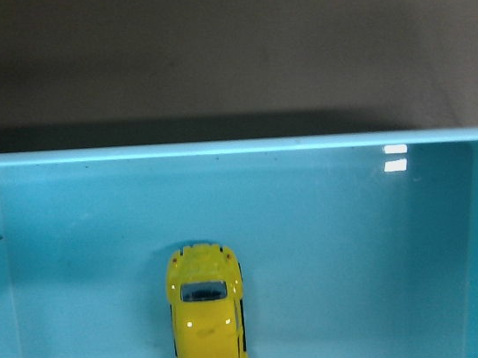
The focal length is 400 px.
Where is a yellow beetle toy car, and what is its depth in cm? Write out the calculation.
Position in the image: (204, 279)
Edges: (171, 323), (243, 317)
Apparent size = sqrt((243 - 171)**2 + (323 - 317)**2) = 72 px
Actual size ~ 4.3 cm
Depth = focal length * actual size / apparent size = 400 * 4.3 / 72 = 23.9 cm
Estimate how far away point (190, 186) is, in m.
0.256
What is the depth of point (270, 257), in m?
0.262
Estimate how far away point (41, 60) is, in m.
0.246
